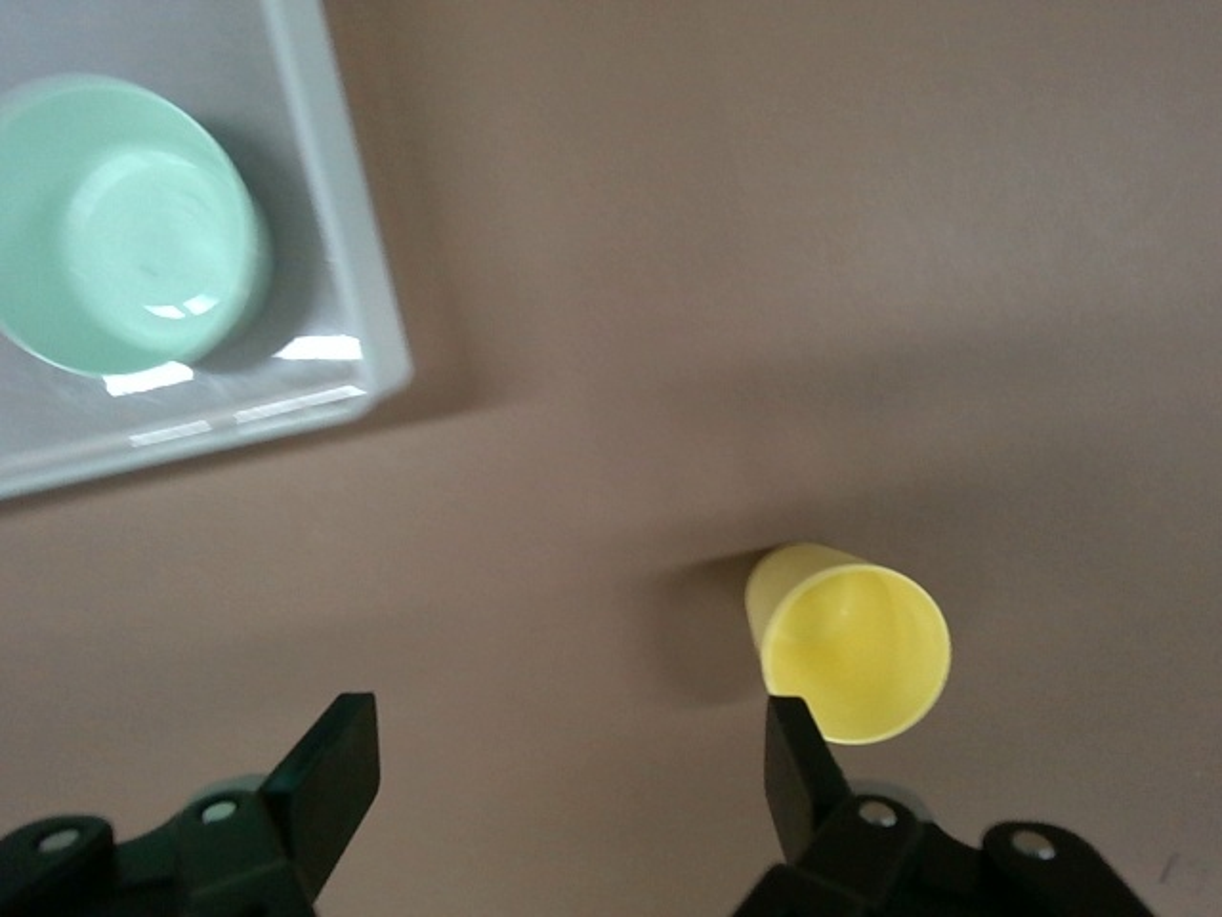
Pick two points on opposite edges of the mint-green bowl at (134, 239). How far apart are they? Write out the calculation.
True span ≈ 12.0 cm
Opposite edges: (134, 86), (134, 371)
Span in pixels = 371 - 86 = 285 px
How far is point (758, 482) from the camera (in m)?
0.37
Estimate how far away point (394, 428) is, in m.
0.36
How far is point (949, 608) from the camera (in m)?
0.38
